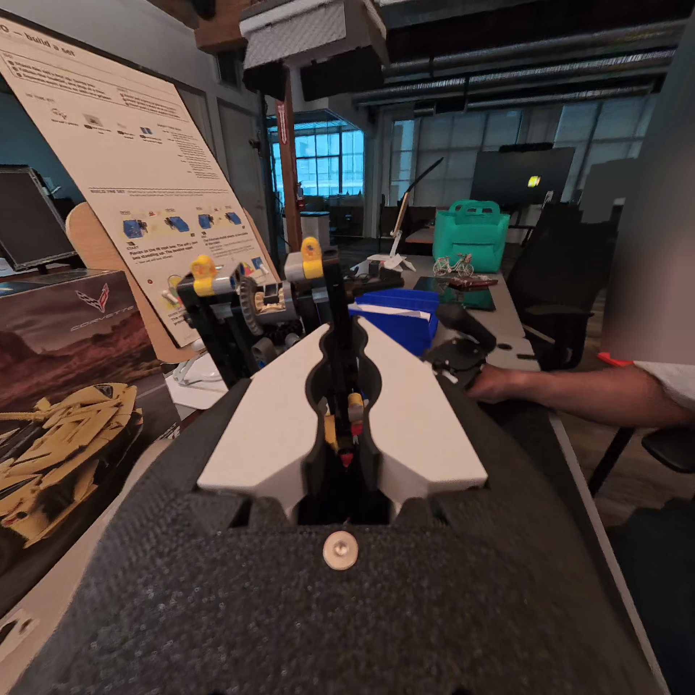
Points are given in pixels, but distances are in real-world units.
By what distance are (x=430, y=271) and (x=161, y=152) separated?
126.8cm

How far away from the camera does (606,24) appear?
11.623 ft

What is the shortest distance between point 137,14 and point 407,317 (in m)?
5.16

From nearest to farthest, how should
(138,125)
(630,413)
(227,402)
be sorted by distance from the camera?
(227,402), (630,413), (138,125)

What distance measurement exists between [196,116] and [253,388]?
5.66 metres

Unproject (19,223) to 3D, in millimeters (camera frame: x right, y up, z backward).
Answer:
(-1127, 427, -1002)

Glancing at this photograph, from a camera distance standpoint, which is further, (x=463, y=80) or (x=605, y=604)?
(x=463, y=80)

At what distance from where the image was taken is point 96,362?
319 millimetres

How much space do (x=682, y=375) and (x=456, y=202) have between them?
1505 mm

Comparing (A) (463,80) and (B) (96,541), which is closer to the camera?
(B) (96,541)

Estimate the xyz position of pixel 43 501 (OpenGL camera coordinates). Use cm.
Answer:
(-29.5, -14.9, -28.3)

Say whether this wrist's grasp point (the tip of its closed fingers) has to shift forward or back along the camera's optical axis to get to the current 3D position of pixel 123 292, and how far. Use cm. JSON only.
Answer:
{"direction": "forward", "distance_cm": 18.9}

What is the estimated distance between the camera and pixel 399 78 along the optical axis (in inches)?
192.26

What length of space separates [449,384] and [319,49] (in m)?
0.98

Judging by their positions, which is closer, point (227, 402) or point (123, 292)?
point (227, 402)

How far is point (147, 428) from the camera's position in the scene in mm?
384

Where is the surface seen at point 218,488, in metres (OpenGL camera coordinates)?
(-0.028, -0.031, -0.063)

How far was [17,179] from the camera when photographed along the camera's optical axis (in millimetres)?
1018

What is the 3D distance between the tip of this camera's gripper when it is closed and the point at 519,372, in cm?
40.4

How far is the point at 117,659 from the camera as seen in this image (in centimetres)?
3.9

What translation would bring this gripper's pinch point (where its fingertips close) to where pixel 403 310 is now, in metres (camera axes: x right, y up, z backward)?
(0.159, 0.093, -0.683)

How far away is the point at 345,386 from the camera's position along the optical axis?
0.15m

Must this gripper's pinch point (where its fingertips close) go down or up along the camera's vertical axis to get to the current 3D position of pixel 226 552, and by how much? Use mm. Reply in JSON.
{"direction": "down", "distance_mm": 49}

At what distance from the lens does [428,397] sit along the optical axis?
8.7 centimetres

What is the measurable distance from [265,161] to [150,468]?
94.3 cm

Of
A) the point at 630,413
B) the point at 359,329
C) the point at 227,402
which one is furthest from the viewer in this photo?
the point at 630,413

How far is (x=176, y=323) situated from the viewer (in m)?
0.44
